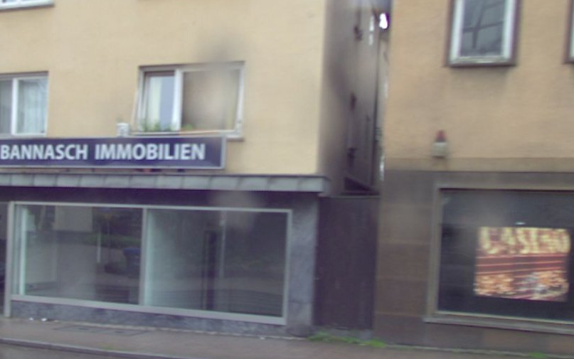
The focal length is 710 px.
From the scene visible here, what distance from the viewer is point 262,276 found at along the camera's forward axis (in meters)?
18.1

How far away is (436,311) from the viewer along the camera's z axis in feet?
40.6

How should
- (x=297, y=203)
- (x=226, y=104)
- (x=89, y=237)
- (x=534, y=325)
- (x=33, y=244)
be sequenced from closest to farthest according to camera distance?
(x=534, y=325), (x=297, y=203), (x=33, y=244), (x=226, y=104), (x=89, y=237)

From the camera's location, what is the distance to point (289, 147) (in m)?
13.2

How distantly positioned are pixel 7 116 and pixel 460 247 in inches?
373

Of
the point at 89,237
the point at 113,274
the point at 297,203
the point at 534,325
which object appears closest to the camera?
the point at 534,325

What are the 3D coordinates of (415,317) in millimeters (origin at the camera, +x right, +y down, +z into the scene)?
(2112, 2275, 12458)

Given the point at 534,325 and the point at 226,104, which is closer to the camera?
the point at 534,325

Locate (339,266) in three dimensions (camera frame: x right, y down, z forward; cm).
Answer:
(89, 150, 1295)

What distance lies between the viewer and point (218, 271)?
58.7 feet

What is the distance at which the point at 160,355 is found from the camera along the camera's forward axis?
10.0 m

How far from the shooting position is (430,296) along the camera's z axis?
12.4m

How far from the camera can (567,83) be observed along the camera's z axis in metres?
12.3

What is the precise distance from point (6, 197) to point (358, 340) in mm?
7665

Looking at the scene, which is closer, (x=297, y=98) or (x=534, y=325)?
(x=534, y=325)

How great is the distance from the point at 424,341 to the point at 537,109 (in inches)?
156

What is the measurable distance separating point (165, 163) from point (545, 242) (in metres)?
6.48

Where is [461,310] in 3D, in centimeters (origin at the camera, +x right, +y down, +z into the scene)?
(281, 212, 1237)

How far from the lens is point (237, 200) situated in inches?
519

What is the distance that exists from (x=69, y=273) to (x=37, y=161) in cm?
605

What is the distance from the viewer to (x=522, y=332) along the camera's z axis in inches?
475

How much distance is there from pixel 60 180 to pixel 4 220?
13.6ft

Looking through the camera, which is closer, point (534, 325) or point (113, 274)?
point (534, 325)
